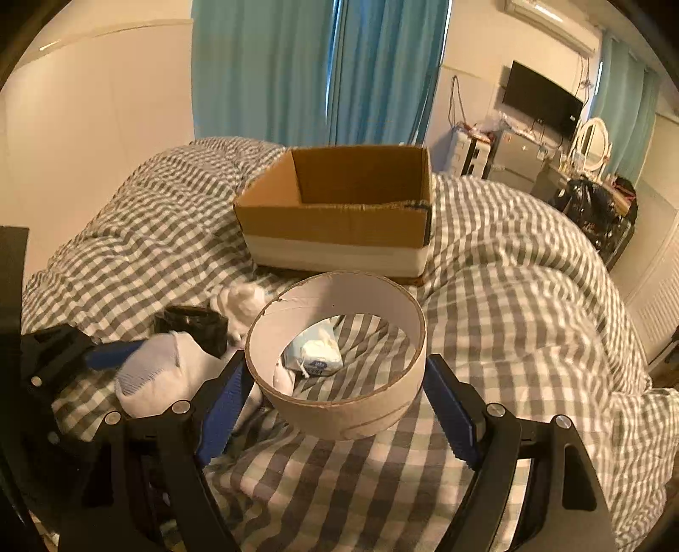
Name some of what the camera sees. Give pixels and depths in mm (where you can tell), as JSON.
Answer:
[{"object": "white ring", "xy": [339, 361]}, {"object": "bed", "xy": [509, 297], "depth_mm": 211}]

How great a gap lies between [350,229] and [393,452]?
21.4cm

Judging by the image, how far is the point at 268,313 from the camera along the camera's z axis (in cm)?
12.6

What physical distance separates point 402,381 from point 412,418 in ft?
0.25

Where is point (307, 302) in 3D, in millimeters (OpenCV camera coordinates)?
(-15, 9, 141)

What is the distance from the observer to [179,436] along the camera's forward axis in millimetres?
58

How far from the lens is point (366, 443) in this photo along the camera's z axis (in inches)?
5.26

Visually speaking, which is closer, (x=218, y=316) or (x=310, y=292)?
(x=310, y=292)

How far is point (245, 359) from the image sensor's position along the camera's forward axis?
0.10 meters

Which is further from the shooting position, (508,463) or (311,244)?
(311,244)

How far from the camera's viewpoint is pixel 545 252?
266 mm

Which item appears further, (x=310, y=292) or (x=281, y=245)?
(x=281, y=245)

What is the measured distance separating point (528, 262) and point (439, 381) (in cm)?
28.1

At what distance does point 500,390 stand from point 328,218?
8.83 inches

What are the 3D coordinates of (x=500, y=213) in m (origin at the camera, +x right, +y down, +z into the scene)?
(0.284, -0.125, 0.373)

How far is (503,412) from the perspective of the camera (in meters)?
0.07

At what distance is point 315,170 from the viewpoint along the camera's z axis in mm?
420

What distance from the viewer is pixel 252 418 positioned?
0.717 feet
